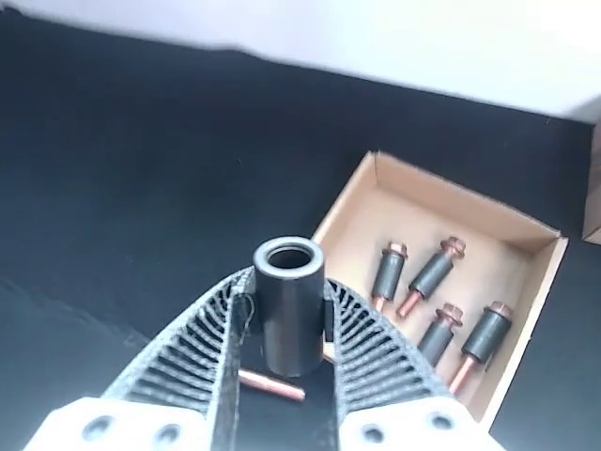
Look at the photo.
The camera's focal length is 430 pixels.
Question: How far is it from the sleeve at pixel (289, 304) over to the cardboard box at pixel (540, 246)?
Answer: 10.4 in

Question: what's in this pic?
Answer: A gripper with ribbed fingers holds a dark hollow cylinder over a dark table, next to a copper-coloured rod and an open cardboard box holding four copper-coloured bolts with dark sleeves.

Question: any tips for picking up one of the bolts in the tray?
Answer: Grip it around the dark sleeve.

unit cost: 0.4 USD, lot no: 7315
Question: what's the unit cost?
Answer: The unit cost is 0.4 USD.

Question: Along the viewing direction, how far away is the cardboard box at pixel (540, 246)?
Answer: 12.3 in

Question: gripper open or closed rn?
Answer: It's closed on a dark hollow cylinder.

